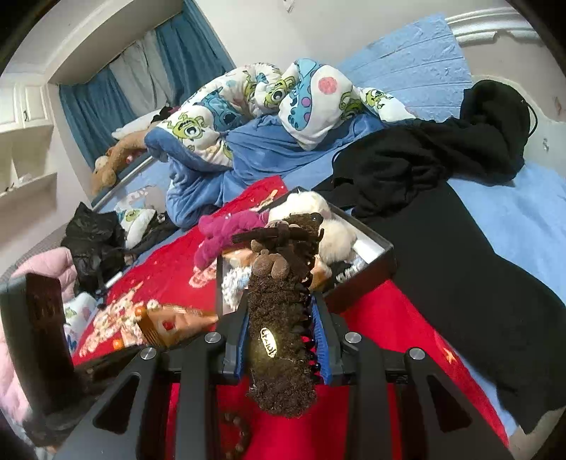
front-most of pixel <366, 165>, pixel <445, 222>:
pixel <445, 222>
estimated 3D distance, pixel <445, 222> to pixel <366, 165>:
16.8 cm
depth reading for pixel <358, 302>:
21.1 cm
distance from camera to pixel <132, 93>:
137.8 cm
measured depth of pixel <263, 298>:
9.7 cm
nearer to lens (pixel <137, 246> / pixel <303, 385>):
pixel <303, 385>
direct distance pixel <137, 246>–pixel <358, 302>:
128.2 cm
pixel <303, 385>–pixel <263, 298> distance:
4.3 cm
